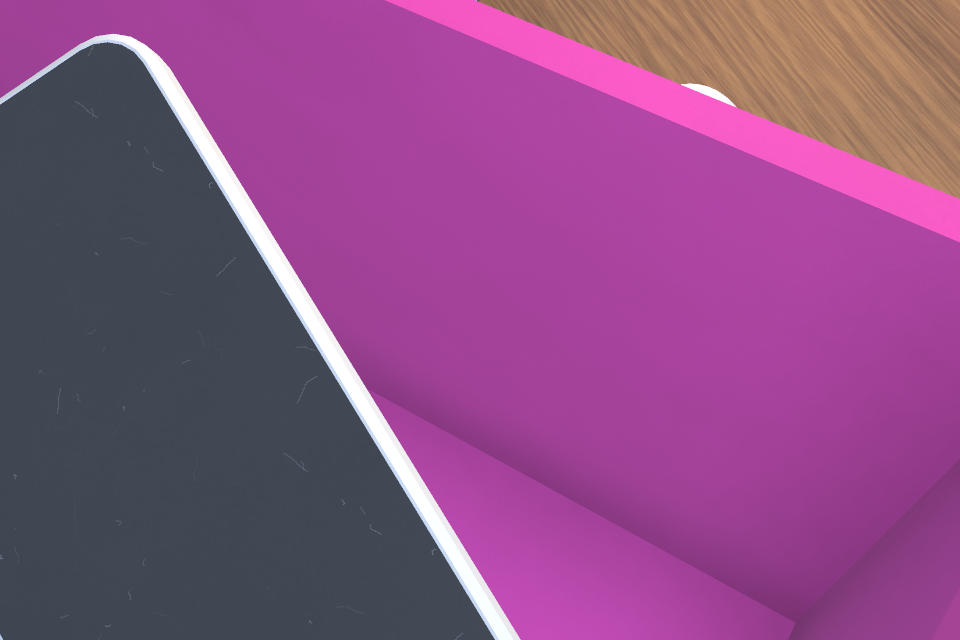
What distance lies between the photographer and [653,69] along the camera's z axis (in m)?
0.39

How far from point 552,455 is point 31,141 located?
163 mm

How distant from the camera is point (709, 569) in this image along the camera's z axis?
0.28 metres

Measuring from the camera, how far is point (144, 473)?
0.15 meters

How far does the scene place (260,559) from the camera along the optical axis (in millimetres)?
152

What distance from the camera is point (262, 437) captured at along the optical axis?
0.15 meters

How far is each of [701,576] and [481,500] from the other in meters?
0.07

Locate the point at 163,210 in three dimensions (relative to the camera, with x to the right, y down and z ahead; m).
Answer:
(-0.049, -0.017, 0.159)

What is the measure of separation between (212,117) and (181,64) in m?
0.01

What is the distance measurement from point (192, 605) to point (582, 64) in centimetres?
10.2

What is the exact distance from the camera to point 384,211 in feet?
0.73

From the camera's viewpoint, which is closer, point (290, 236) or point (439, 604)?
point (439, 604)

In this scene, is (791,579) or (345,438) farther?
(791,579)

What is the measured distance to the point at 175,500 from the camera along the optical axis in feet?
0.51

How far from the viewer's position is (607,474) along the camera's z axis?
27.1 centimetres

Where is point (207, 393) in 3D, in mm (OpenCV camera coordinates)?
(-41, 11, 155)

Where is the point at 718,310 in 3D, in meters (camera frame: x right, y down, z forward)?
(0.043, -0.002, 0.186)

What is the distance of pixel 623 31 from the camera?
0.40m

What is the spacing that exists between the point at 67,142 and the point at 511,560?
177 millimetres

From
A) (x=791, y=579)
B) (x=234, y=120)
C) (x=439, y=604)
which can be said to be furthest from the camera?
(x=791, y=579)

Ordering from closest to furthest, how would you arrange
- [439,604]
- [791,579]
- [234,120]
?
1. [439,604]
2. [234,120]
3. [791,579]

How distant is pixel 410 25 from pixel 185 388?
0.228ft

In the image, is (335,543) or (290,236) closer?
(335,543)
